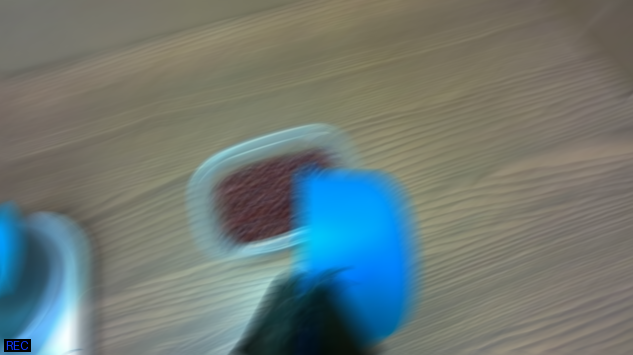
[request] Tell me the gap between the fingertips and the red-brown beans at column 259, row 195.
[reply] 25.4 cm.
